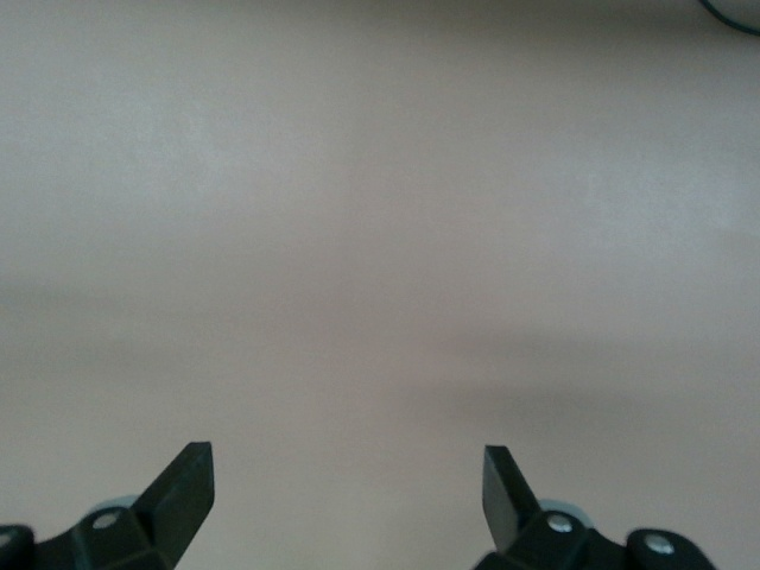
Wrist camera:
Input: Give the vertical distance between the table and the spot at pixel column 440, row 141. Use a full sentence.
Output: The spot at pixel column 440, row 141 is 0.0 centimetres above the table.
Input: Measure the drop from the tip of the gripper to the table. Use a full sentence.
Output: The fingertips are 41.6 centimetres off the table.
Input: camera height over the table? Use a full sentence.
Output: The camera is 57.0 centimetres above the table.
